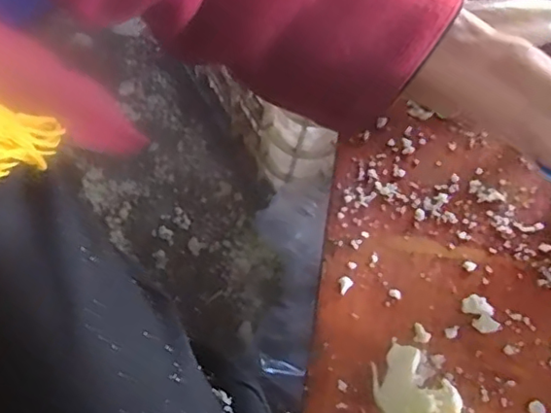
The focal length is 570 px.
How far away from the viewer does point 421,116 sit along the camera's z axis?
1.193 feet

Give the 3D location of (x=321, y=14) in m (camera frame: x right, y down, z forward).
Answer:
(0.020, -0.088, 0.275)

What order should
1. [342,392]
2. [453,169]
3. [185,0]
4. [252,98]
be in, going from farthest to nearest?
[252,98] → [453,169] → [342,392] → [185,0]

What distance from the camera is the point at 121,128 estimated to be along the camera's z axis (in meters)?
0.728

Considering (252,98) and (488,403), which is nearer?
(488,403)

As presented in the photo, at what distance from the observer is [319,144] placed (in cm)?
54.7

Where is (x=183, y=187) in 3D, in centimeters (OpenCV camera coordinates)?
(-11.6, -2.4, 70.7)

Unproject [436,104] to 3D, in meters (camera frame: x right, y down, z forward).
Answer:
(0.078, -0.050, 0.298)

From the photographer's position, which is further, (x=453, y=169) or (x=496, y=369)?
(x=453, y=169)

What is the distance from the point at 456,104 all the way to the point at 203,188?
0.453 meters

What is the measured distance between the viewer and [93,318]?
0.223 meters

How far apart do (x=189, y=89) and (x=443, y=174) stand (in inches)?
18.30

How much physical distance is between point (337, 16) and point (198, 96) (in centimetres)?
48.9

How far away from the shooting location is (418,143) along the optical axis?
14.04 inches

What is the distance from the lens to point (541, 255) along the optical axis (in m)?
0.342

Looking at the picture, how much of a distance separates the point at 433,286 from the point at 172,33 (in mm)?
199

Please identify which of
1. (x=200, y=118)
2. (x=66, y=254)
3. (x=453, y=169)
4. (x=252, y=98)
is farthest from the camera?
(x=200, y=118)

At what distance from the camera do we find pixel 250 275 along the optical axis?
0.683 metres

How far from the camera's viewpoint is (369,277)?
32.9 cm

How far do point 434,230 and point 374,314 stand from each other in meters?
0.061

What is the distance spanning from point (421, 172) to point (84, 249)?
0.662 feet

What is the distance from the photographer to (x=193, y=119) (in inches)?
29.06

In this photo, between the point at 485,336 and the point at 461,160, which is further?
the point at 461,160
